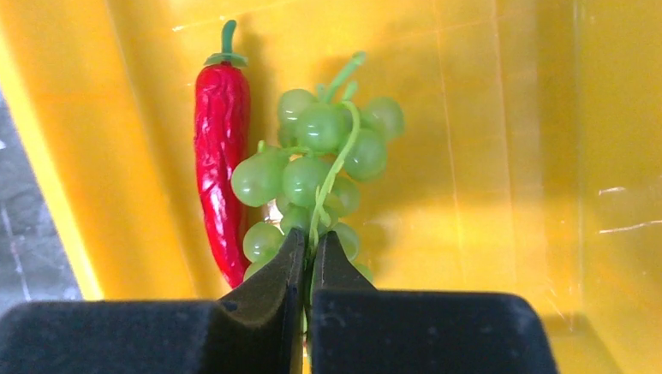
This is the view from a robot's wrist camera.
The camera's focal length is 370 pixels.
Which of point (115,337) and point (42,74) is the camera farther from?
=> Point (42,74)
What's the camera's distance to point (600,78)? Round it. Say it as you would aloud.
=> Fifteen centimetres
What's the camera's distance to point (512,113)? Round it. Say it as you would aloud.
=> Eighteen centimetres
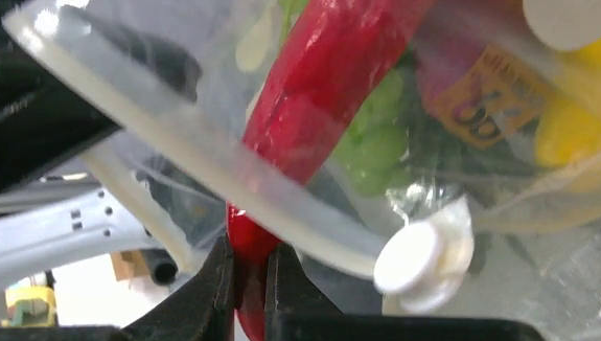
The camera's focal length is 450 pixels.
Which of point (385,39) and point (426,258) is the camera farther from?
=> Point (385,39)
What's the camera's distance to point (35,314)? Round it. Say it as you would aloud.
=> Two hundred seventy centimetres
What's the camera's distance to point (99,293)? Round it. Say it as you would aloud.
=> Two hundred seventy-six centimetres
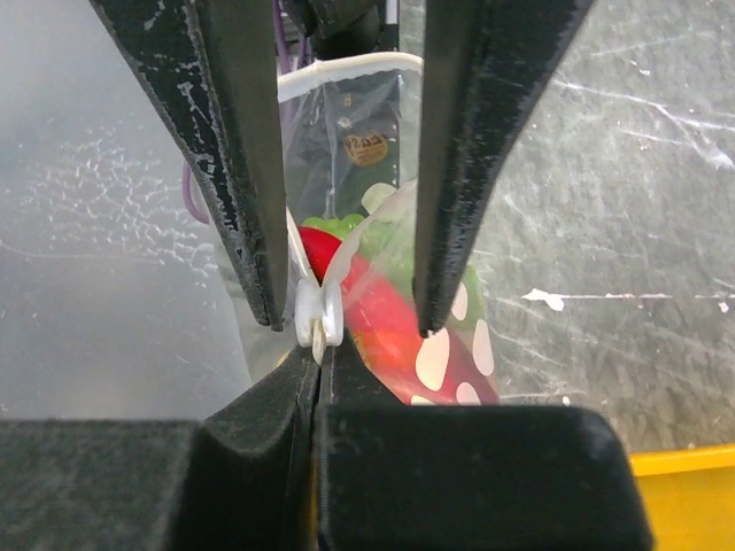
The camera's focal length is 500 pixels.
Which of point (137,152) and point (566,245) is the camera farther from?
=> Point (137,152)
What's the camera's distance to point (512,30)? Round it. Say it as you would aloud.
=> Six centimetres
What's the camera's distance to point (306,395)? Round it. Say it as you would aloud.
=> Nine centimetres
